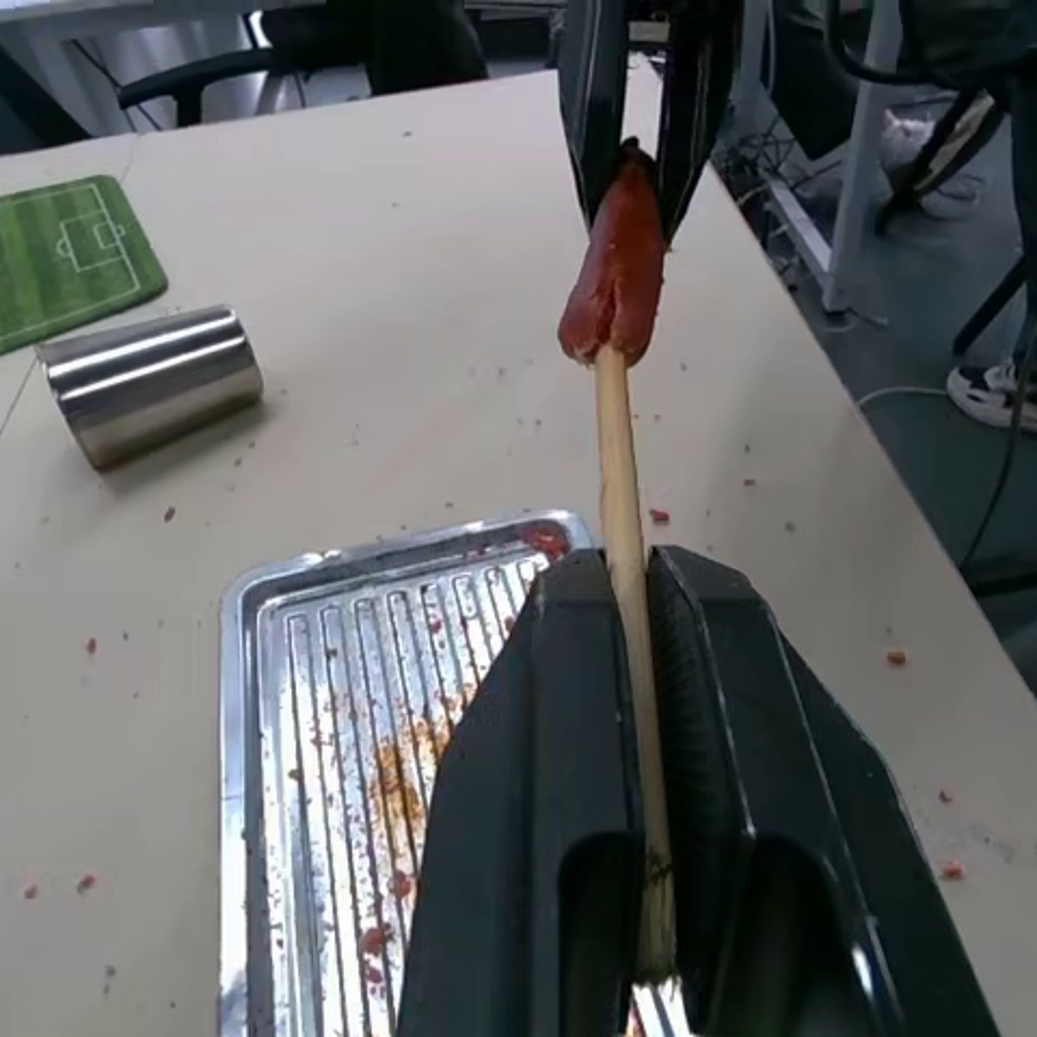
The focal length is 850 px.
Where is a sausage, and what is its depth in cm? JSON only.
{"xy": [612, 262], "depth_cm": 15.4}
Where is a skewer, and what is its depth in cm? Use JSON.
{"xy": [621, 497], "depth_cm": 10.4}
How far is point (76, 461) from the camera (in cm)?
39.6
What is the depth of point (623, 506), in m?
0.103
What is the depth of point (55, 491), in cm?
38.2
